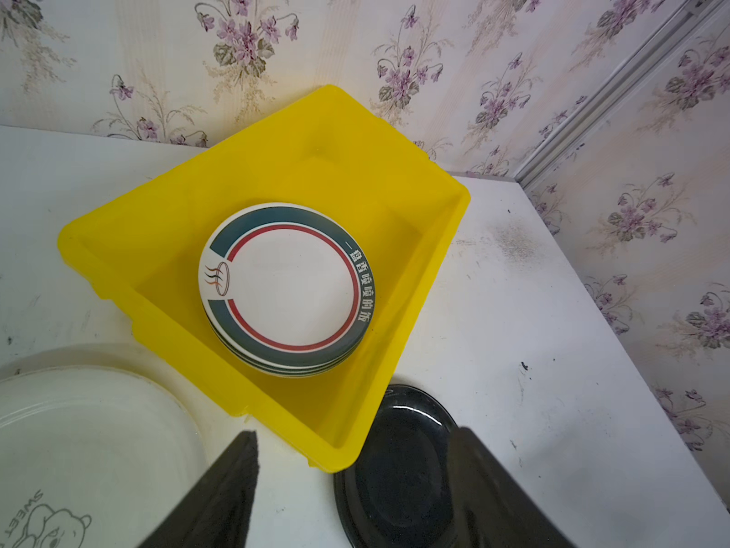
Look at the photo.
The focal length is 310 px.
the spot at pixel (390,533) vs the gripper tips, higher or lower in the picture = Lower
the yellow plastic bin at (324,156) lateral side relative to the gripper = Left
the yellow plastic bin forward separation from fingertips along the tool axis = 443 mm
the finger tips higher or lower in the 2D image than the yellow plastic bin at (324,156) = Lower
